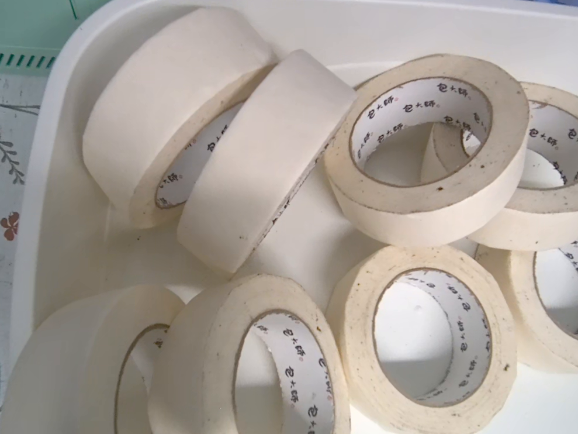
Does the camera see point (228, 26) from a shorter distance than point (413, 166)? Yes
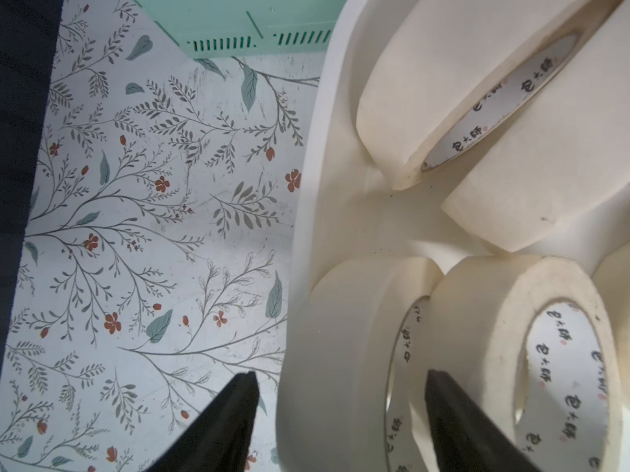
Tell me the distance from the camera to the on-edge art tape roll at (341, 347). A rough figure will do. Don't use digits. Nine centimetres
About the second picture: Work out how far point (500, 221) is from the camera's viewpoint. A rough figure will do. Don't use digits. Ten centimetres
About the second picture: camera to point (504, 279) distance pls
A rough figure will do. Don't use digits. Ten centimetres
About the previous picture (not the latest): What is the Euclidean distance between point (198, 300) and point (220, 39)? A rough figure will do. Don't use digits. Eleven centimetres
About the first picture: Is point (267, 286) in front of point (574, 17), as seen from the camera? Yes
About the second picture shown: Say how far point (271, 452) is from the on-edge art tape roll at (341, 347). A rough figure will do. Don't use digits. Seventeen centimetres
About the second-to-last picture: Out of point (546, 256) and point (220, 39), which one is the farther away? Point (546, 256)
